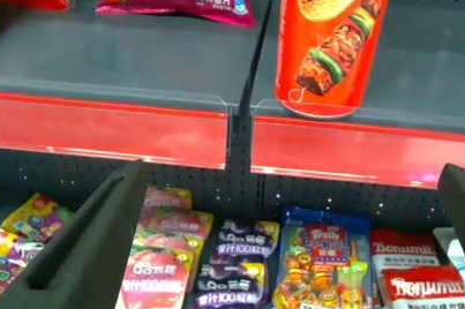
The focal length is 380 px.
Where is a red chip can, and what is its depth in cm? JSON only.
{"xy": [332, 7], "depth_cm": 20.9}
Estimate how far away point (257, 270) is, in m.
0.616
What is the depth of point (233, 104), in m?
0.262
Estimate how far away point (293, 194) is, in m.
0.690
